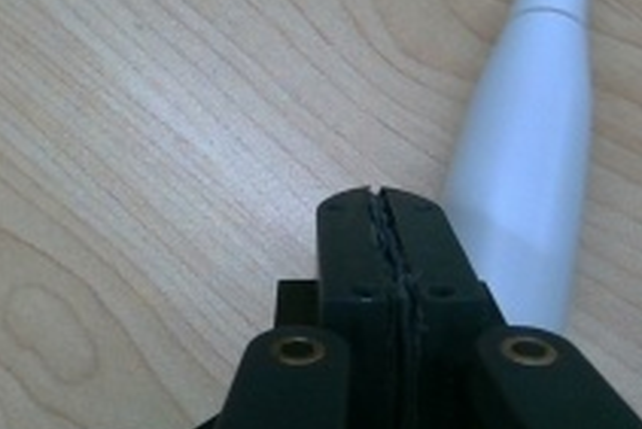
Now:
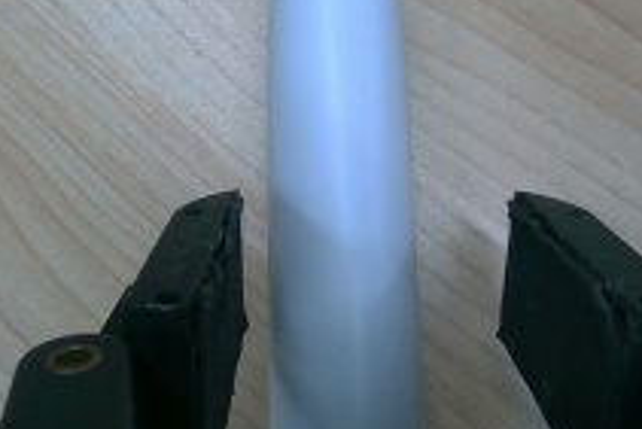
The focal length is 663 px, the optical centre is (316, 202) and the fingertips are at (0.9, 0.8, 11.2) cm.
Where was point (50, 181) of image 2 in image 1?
[177, 311]
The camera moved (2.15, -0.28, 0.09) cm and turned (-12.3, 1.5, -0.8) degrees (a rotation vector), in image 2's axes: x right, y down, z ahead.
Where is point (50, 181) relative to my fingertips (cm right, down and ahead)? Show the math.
Match in image 1: (177, 311)
Lens distortion: small
With the camera's turn undone = (177, 311) rotated by (12.3, -1.5, 0.8) degrees = (160, 166)
Disparity in x = 160 − 50 = 110 px
Pixels from centre = 160 − 316 = -156 px
Depth = (focal length × move right − pixels from centre × move ahead) ÷ disparity = (663 × 2.15 − (-156) × 0.09) ÷ 110 = (1425.45 − (-14.04)) ÷ 110 = 1439.49 ÷ 110 = 13.1 cm
Right of the camera = (x − centre x) × depth ÷ focal length = (50 − 316) × 13.1 ÷ 663 = -5.3 cm
Down from the camera = (y − centre y) × depth ÷ focal length = (181 − 202) × 13.1 ÷ 663 = -0.4 cm
From the fingertips = (right, down, depth) − fingertips = (-5.3, -0.4, 13.1) − (0.9, 0.8, 11.2) = (-6.2, -1.2, 1.9) cm
Would the fingertips close on that exact spot? no
